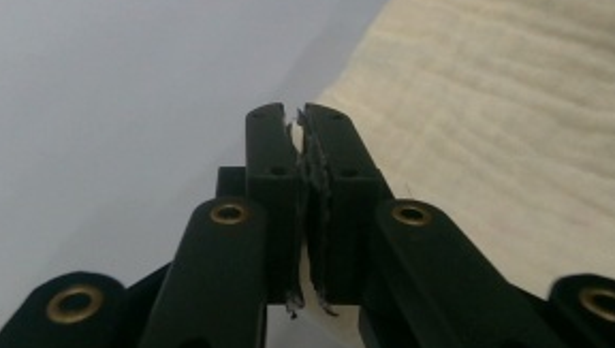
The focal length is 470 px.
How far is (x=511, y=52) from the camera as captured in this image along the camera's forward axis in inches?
7.62

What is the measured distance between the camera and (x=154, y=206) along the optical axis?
15.1cm

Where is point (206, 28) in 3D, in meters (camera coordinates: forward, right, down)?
(0.187, -0.042, -0.060)

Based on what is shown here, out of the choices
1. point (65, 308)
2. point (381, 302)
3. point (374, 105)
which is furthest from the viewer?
point (374, 105)

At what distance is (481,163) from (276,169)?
9.9 centimetres

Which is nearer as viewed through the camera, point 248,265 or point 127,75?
point 248,265

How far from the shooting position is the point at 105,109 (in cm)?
16.4

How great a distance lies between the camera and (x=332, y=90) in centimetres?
18.1

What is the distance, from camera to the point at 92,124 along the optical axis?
0.161m

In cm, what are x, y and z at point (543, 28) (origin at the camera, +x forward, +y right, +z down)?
(19.8, 9.7, -6.0)

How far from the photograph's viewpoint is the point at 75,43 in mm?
176

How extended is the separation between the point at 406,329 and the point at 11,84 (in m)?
0.166

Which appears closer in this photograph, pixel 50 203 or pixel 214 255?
pixel 214 255

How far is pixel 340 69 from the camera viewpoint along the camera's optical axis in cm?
18.6

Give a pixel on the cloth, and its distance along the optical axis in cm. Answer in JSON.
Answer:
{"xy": [558, 114], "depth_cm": 18.1}

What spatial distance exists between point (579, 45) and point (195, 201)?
16.5 cm

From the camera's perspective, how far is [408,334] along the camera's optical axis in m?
0.074
